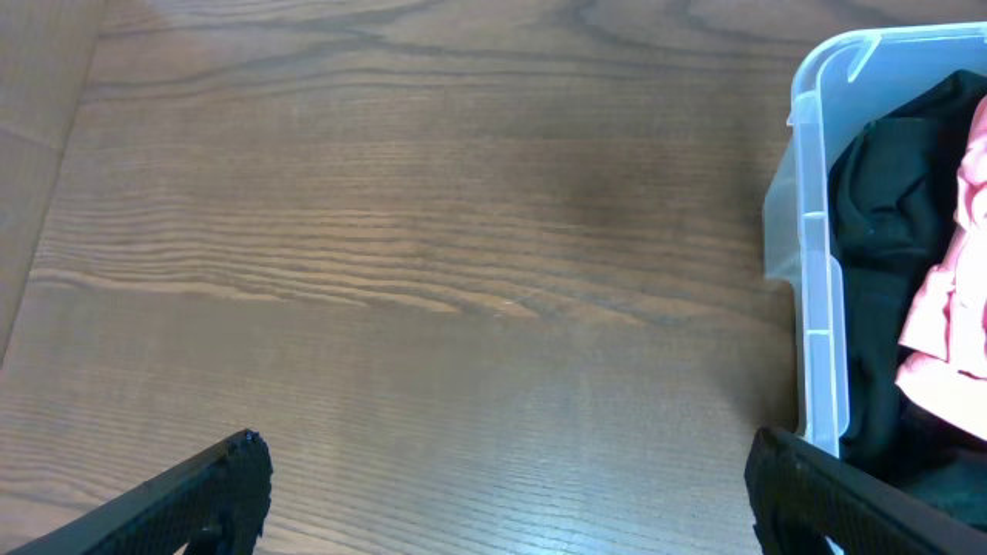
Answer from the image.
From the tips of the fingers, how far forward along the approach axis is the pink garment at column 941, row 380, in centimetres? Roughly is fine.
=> 11 cm
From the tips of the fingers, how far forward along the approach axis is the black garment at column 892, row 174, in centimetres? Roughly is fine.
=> 18 cm
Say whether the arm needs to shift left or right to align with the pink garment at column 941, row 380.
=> right
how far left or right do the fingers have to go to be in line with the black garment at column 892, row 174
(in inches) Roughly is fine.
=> 8 in to the right
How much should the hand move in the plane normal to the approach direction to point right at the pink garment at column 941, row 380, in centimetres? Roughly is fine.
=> 20 cm to the right; 7 cm down
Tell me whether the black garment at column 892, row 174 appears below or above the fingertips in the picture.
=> above
